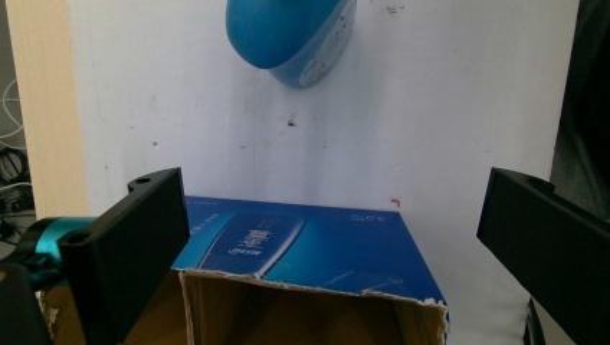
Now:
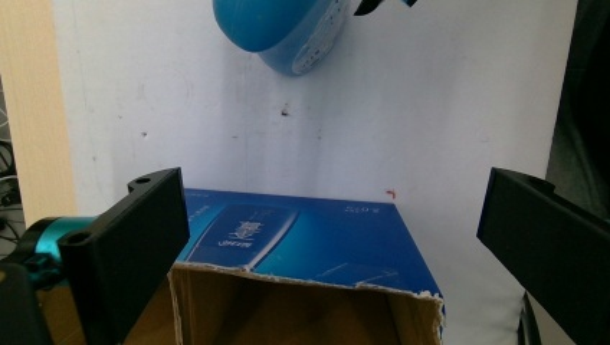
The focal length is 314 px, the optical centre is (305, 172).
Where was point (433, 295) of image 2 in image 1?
[437, 302]
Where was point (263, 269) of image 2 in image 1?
[273, 276]
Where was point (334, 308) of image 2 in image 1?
[340, 315]
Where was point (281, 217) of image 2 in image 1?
[288, 226]
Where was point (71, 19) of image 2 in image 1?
[86, 34]
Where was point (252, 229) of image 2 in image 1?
[261, 237]
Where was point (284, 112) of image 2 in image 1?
[290, 123]
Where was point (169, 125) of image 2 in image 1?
[179, 135]
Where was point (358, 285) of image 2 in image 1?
[365, 292]
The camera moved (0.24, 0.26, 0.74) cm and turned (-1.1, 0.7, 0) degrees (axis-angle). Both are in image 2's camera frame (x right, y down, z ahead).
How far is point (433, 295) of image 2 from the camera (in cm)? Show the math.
In image 1: (437, 302)
Lens distortion: small
Corrected for the turn = (437, 302) rotated by (1.1, -0.7, 0) degrees = (432, 294)
Shift in x = 432 - 433 = -1 px, too small to triangulate
Depth ≈ 16.2 cm
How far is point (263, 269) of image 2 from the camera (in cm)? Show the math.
In image 1: (273, 276)
Lens distortion: small
Corrected for the turn = (273, 276) rotated by (1.1, -0.7, 0) degrees = (269, 269)
Shift in x = 269 - 263 = 6 px, too small to triangulate
Depth ≈ 17.6 cm
